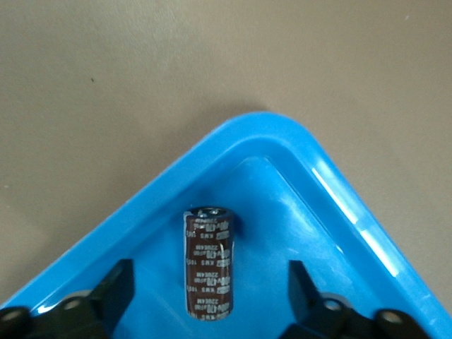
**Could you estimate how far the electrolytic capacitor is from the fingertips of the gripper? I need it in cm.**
1.5 centimeters

